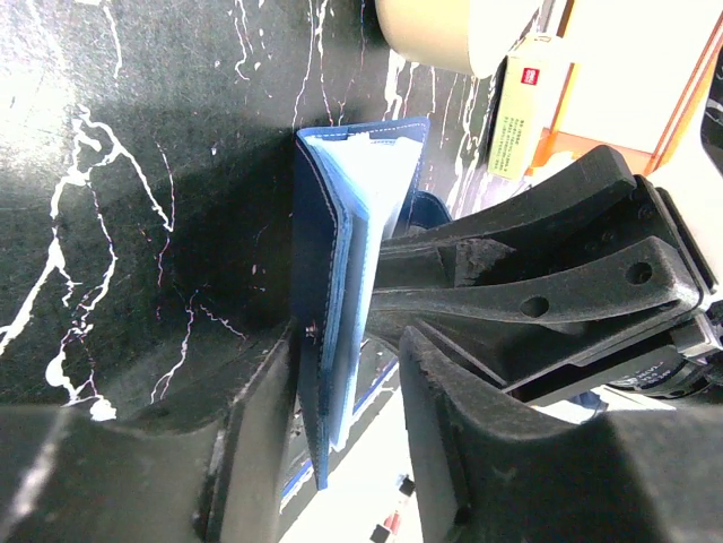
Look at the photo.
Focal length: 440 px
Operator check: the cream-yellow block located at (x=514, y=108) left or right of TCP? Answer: right
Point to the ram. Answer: This photo doesn't show any ram.
